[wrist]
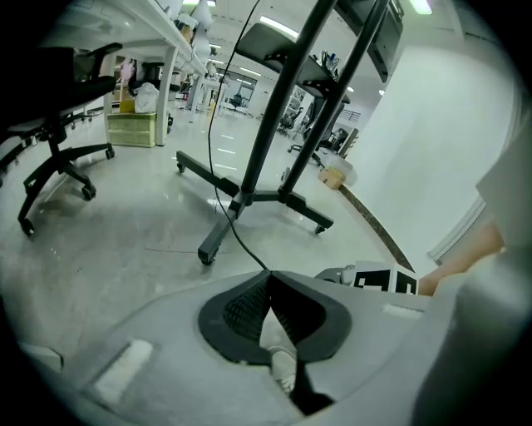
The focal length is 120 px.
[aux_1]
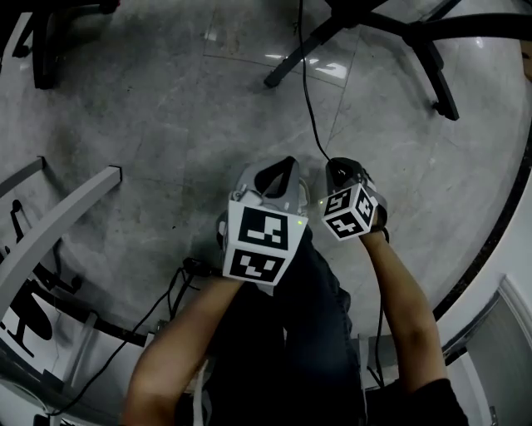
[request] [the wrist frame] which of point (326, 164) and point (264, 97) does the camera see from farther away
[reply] Point (264, 97)
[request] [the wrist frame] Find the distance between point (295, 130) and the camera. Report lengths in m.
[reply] About 3.89m
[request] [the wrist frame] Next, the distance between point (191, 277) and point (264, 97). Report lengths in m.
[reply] About 5.51m
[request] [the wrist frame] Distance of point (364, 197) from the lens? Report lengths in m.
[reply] About 1.18m
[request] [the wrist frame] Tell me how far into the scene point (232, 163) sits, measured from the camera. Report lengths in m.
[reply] About 0.89m
